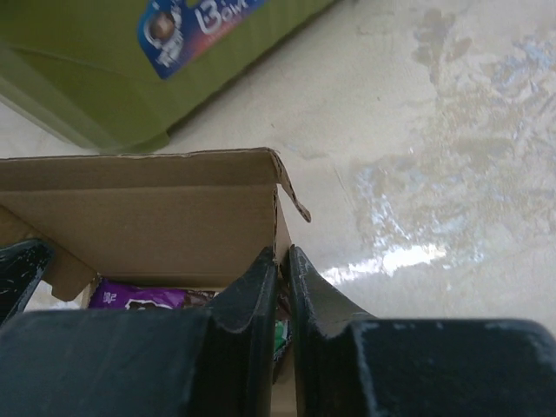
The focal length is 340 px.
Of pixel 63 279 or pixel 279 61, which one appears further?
pixel 279 61

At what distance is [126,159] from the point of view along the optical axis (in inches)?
4.69

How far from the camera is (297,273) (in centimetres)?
11.2

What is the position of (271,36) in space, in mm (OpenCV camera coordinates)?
(-10, -125, 240)

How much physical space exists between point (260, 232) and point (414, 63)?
7.89 inches

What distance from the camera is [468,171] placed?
23.1cm

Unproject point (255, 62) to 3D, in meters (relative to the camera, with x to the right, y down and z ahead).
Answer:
(-0.024, -0.123, 0.276)

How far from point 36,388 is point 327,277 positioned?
0.195 meters

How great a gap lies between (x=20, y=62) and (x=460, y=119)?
0.854ft

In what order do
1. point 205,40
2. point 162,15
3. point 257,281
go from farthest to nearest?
1. point 205,40
2. point 162,15
3. point 257,281

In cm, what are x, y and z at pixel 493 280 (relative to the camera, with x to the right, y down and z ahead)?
(12.8, 4.1, 20.7)

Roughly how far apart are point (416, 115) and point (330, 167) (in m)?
0.075

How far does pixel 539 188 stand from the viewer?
8.76 inches

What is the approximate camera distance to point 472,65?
0.844 feet

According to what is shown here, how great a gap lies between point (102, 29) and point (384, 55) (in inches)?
7.98

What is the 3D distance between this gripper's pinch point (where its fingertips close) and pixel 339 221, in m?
0.088

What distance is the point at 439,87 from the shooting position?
253mm

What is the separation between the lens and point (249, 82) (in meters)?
0.271

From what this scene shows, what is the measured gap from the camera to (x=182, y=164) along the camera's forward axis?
4.70 inches

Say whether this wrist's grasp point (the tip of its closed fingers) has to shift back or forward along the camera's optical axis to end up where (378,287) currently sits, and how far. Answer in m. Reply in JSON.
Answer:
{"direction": "forward", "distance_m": 0.062}

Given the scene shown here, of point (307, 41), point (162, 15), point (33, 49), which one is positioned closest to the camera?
point (33, 49)

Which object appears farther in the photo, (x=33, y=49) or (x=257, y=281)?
(x=33, y=49)

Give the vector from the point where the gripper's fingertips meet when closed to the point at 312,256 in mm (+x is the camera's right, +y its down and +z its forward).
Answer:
(19, 10, 72)

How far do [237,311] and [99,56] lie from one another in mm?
147

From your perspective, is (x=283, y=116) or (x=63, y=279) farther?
(x=283, y=116)

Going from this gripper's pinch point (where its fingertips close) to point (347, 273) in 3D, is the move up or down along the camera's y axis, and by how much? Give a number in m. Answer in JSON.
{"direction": "down", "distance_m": 0.020}

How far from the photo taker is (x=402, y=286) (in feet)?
0.691
